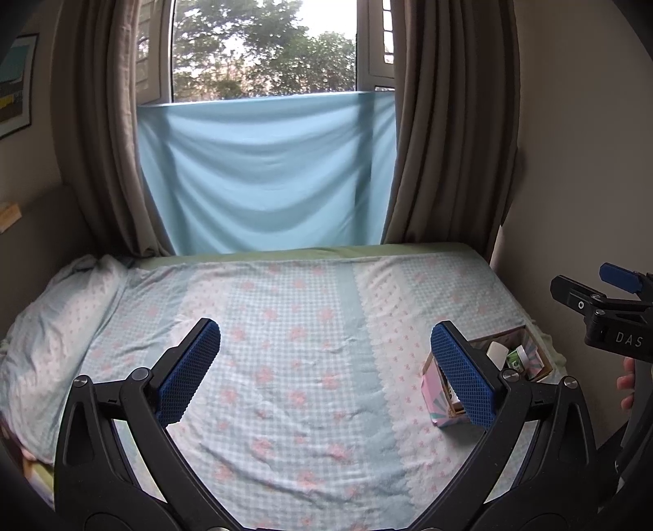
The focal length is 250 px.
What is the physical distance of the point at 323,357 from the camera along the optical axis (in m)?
0.607

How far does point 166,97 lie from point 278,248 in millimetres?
932

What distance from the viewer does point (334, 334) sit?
66.7cm

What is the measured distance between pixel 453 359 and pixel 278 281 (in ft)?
2.597

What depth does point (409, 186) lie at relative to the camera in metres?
0.932

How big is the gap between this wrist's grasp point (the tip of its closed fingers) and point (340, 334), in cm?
57.1

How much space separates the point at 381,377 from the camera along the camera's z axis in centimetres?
55.2

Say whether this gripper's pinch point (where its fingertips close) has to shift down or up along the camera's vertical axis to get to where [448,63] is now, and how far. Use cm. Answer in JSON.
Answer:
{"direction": "up", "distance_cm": 71.2}

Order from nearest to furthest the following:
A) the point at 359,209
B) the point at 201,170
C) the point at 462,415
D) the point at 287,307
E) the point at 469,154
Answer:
the point at 462,415
the point at 287,307
the point at 469,154
the point at 201,170
the point at 359,209

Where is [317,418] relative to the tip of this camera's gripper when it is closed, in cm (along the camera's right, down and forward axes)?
(-2.1, 33.2, 33.5)

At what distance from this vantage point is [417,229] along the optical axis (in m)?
1.048

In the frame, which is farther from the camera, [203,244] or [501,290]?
[203,244]

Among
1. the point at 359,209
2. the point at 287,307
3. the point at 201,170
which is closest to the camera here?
the point at 287,307

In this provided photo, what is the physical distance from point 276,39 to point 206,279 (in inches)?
40.44

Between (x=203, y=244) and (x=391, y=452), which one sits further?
(x=203, y=244)

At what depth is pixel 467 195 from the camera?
98.4 centimetres

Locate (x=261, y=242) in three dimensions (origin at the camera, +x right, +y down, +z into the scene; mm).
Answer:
(-326, -46, 1223)

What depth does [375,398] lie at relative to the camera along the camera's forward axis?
50.4 cm

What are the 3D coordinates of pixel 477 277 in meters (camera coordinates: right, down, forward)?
(0.575, 0.096, 0.836)

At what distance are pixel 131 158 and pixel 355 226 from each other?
107.1 cm

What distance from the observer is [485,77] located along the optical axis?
0.672m

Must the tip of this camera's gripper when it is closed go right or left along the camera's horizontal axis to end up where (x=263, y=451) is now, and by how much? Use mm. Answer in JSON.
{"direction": "left", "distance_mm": 132}

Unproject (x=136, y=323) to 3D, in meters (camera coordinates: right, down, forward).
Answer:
(-0.647, 0.242, 0.648)

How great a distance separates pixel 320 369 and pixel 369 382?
126 mm

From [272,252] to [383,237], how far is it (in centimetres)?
48.5

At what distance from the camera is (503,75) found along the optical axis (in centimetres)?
63.3

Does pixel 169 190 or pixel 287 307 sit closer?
pixel 287 307
